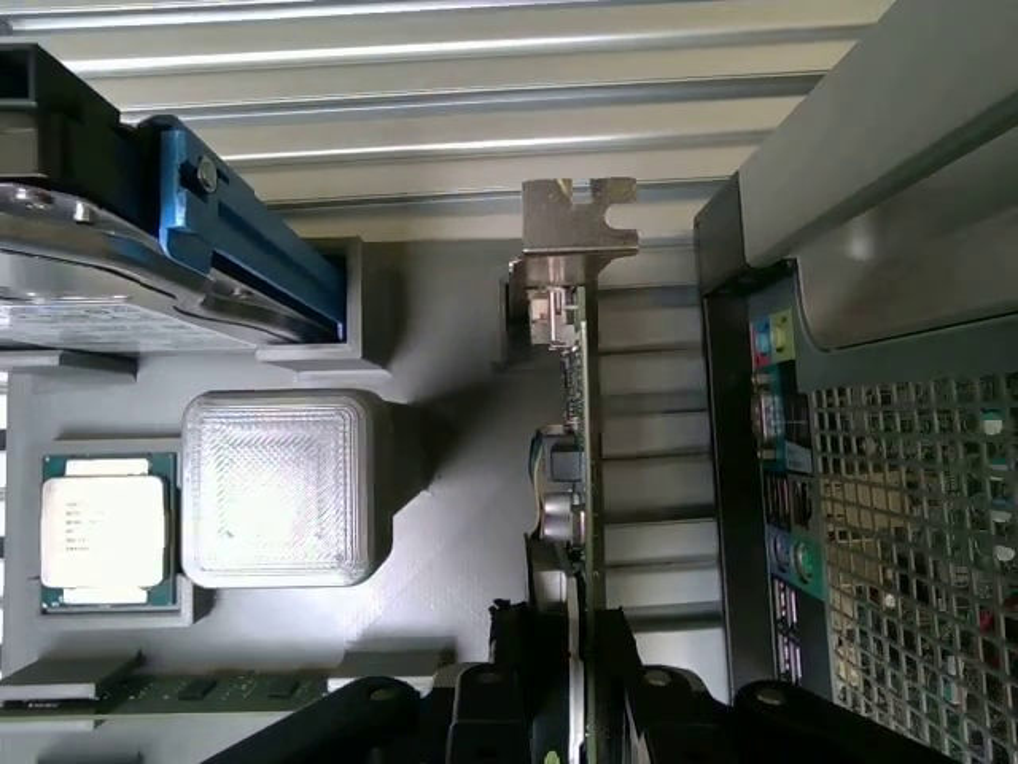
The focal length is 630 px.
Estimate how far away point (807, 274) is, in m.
0.17
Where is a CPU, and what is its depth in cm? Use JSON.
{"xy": [104, 526], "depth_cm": 21.1}
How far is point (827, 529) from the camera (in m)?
0.17
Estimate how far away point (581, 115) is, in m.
0.24
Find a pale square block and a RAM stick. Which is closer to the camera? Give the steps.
Pale square block: at (280, 486), depth ~ 8.8 cm
RAM stick: at (177, 689), depth ~ 21.0 cm
Depths: 8.8 < 21.0
Closer: pale square block
